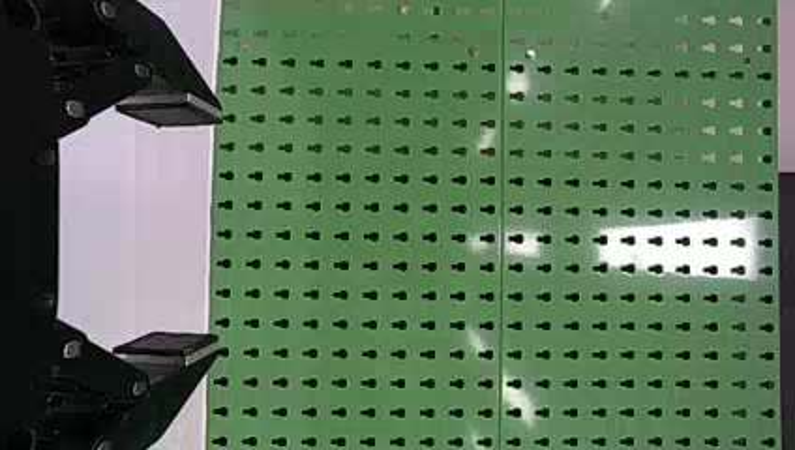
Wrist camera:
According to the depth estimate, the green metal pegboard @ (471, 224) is 69.8 centimetres from the camera.
